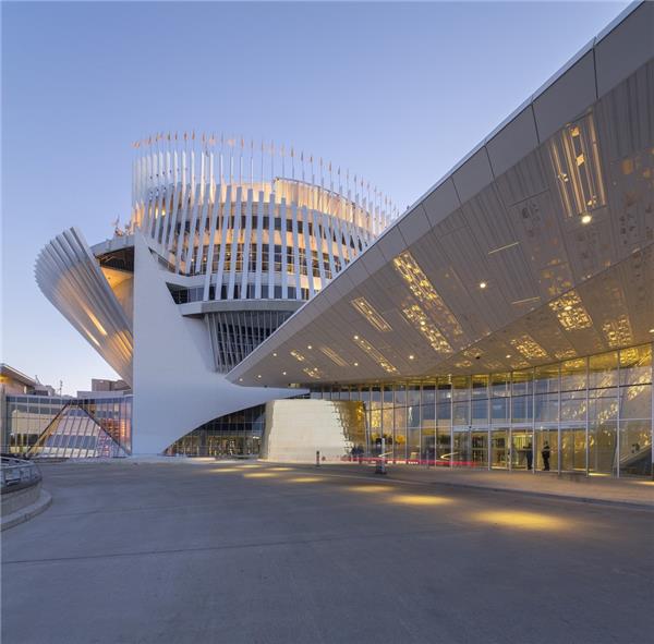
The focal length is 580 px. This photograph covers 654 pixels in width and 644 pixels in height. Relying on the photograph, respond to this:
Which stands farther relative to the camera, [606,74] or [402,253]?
[402,253]

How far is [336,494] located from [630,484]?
1010cm

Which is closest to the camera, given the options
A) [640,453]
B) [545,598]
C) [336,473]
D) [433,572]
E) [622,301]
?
[545,598]

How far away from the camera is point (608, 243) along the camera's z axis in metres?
12.6

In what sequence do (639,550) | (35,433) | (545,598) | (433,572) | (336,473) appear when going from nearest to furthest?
(545,598) → (433,572) → (639,550) → (336,473) → (35,433)

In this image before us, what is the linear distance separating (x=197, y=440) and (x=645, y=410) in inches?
1643

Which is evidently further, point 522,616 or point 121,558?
point 121,558

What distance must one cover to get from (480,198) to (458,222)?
1289 mm

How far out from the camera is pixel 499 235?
13.6m

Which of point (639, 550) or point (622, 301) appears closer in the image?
point (639, 550)

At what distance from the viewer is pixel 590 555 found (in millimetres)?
7867

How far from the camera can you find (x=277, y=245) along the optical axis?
58.3 meters

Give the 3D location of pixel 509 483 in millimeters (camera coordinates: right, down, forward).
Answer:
(6255, 5527, 19766)

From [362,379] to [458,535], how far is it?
26531 mm

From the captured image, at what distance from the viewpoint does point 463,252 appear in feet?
49.0

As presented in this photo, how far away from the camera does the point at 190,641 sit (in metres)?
4.76

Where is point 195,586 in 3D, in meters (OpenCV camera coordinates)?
(-1.47, 2.96, 6.45)

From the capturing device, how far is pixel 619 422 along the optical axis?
72.7ft

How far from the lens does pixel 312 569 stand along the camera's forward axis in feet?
23.6

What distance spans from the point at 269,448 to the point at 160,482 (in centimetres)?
1879

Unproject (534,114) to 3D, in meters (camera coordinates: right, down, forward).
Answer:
(3.56, -3.55, 9.90)

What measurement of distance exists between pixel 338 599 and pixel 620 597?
2.85m
